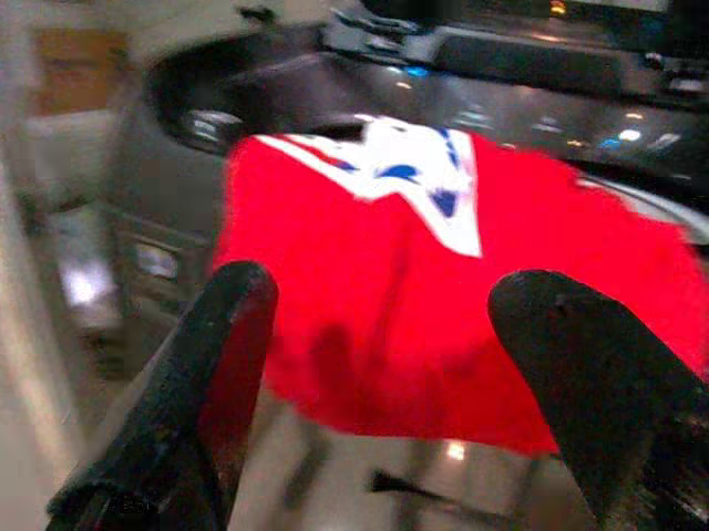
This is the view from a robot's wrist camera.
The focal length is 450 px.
Give me the range from the camera to point 684,93. Roughly is fine. Answer in a sentence.
It's roughly 47 cm from the lens.
Please verify whether the lens is less than 3.6 cm from point 170,366.
no
the depth at point 135,113? Roughly is fine. Answer in a sentence.
The depth is 27 cm.
I need the actual distance from point 135,113 to point 170,366, not the on-screen one. Roughly is fine. Tell me briefly.
Approximately 26 cm.
Quick check: how far is point 253,345 from point 254,158? Roughly is fine. Tell me briefly.
Roughly 17 cm in a straight line.
Could you estimate how far point 265,283 is from the camera? Roughly is fine. Tell me briefly.
9 cm from the camera.
